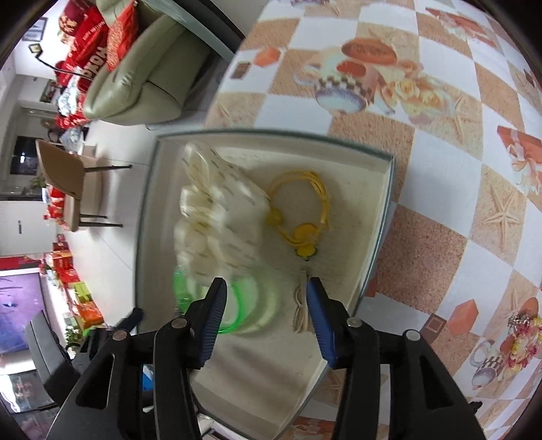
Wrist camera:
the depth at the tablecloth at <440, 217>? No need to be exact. The depth of the tablecloth at <440, 217> is 4 inches.
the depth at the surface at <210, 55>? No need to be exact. The depth of the surface at <210, 55> is 34 inches.
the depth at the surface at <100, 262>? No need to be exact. The depth of the surface at <100, 262> is 62 inches.
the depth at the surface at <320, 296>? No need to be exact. The depth of the surface at <320, 296> is 4 inches.
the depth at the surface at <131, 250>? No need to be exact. The depth of the surface at <131, 250> is 48 inches.
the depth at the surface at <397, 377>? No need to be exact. The depth of the surface at <397, 377> is 2 inches.
